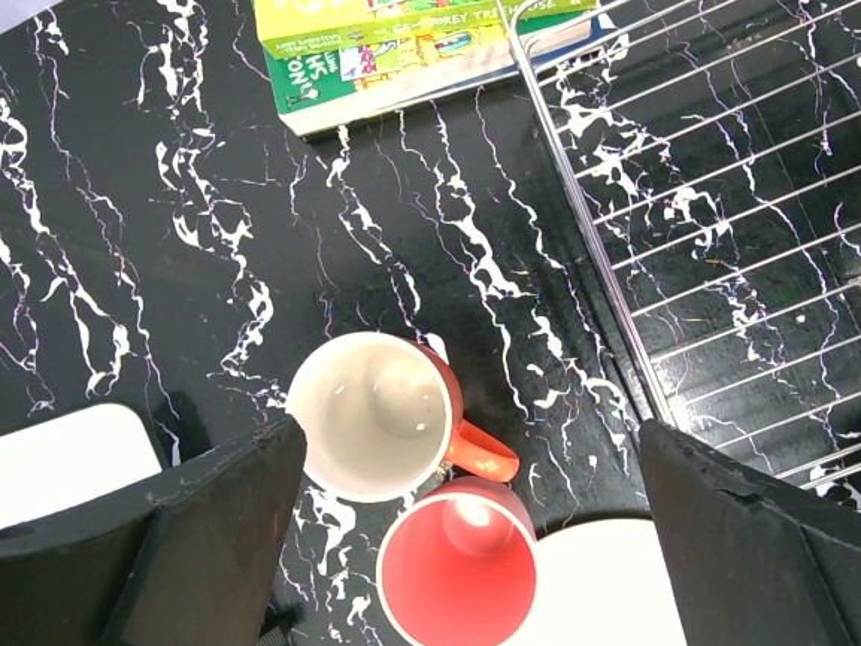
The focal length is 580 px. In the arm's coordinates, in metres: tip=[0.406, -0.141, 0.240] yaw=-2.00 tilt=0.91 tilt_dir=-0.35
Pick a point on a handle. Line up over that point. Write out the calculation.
Handle: pixel (475, 449)
Going straight down, the gripper lands at: (511, 397)
Error right in the picture ~ -0.013 m
Error up in the picture ~ -0.024 m
Picture right, in the arm's axes = (cos(yaw), sin(yaw)) = (cos(-2.00), sin(-2.00)) = (-0.416, -0.909)
Picture up, in the arm's axes = (-sin(yaw), cos(yaw)) = (0.909, -0.416)
Move = error right * picture right + error up * picture up = -0.013 * (-0.416, -0.909) + (-0.024) * (0.909, -0.416) = (-0.016, 0.022) m
New position = tip + move = (0.406, -0.141) + (-0.016, 0.022) = (0.390, -0.119) m
Distance to move = sqrt((-0.016)**2 + 0.022**2) = 0.027 m
Lined up already (within 0.02 m)? 0.027 >= 0.02, so no
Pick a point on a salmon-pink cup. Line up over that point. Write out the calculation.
Salmon-pink cup: pixel (455, 558)
Going straight down, the gripper lands at: (511, 397)
Error right in the picture ~ -0.032 m
Error up in the picture ~ -0.100 m
Picture right, in the arm's axes = (cos(yaw), sin(yaw)) = (cos(-2.00), sin(-2.00)) = (-0.416, -0.909)
Picture up, in the arm's axes = (-sin(yaw), cos(yaw)) = (0.909, -0.416)
Move = error right * picture right + error up * picture up = -0.032 * (-0.416, -0.909) + (-0.100) * (0.909, -0.416) = (-0.078, 0.071) m
New position = tip + move = (0.406, -0.141) + (-0.078, 0.071) = (0.328, -0.070) m
Distance to move = sqrt((-0.078)**2 + 0.071**2) = 0.105 m
Lined up already (within 0.02 m)? 0.105 >= 0.02, so no
